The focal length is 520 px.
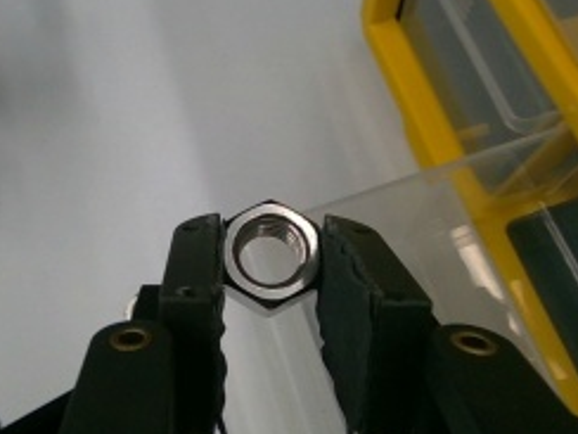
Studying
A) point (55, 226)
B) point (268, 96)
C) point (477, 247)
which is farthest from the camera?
point (268, 96)

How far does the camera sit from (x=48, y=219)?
28.8 centimetres

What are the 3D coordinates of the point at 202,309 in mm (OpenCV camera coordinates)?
(-12, 13, 73)

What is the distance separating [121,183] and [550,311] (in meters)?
0.23

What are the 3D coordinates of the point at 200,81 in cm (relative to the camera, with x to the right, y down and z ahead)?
(-5.6, -8.5, 32.0)

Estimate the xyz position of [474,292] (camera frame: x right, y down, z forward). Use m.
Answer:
(0.064, 0.026, 0.188)

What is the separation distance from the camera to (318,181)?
0.979 ft

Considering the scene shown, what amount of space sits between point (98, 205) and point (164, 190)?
0.04m

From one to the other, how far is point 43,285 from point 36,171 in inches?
2.86

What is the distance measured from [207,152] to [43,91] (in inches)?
4.74

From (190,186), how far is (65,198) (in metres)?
0.08

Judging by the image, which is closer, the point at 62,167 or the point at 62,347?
the point at 62,347

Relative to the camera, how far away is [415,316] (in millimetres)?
74

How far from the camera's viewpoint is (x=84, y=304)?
0.27 metres

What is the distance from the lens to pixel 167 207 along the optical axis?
11.46 inches

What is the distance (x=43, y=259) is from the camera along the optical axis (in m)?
0.28

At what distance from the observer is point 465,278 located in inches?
7.46

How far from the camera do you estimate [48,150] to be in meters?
0.30

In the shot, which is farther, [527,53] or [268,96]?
[268,96]

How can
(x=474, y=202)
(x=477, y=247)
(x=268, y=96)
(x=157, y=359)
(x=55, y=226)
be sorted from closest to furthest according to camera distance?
(x=157, y=359) < (x=477, y=247) < (x=474, y=202) < (x=55, y=226) < (x=268, y=96)

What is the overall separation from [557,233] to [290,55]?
0.586 feet

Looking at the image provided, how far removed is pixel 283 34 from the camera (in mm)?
332

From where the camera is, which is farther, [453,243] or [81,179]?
[81,179]
